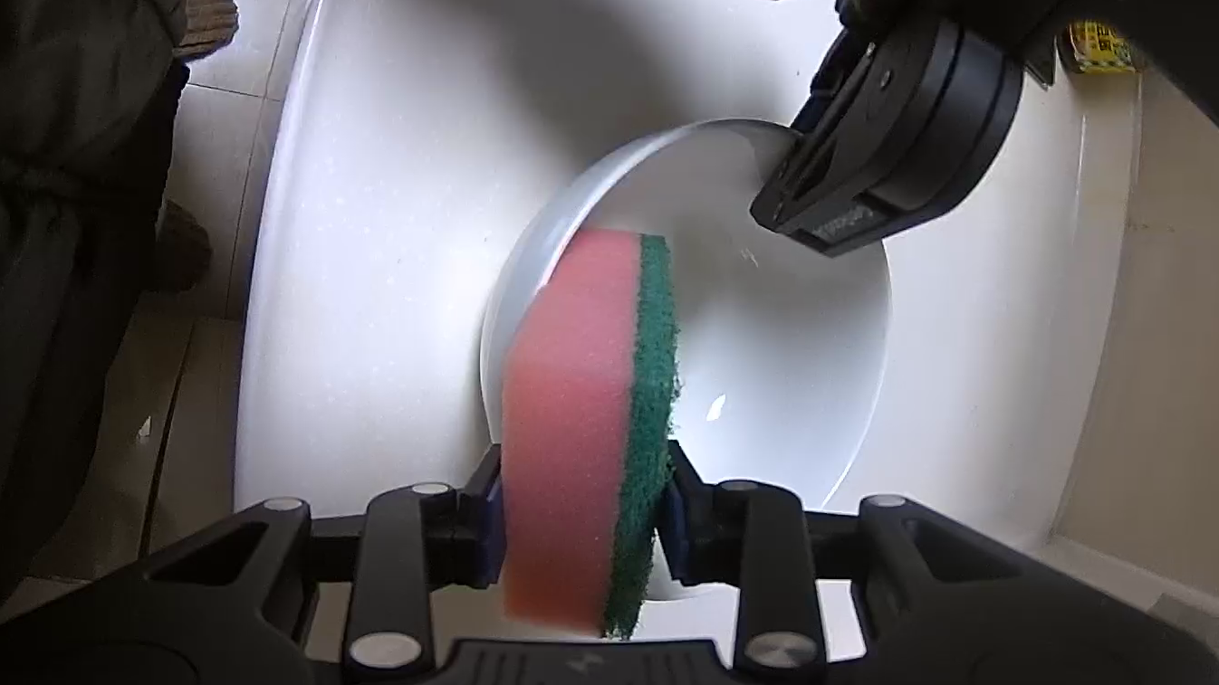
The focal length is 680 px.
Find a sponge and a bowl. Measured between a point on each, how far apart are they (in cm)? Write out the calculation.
Sponge: pixel (590, 377), depth ≈ 10.9 cm
Bowl: pixel (816, 389), depth ≈ 19.5 cm
Difference across the image ≈ 7.1 cm
Depth difference = 19.5 − 10.9 = 8.6 cm
Distance = √(difference across the image² + depth difference²) = √(7.1² + 8.6²) = 11.2 cm
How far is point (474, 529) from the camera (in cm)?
9.7
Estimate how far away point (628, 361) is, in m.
0.112
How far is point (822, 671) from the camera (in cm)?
5.4
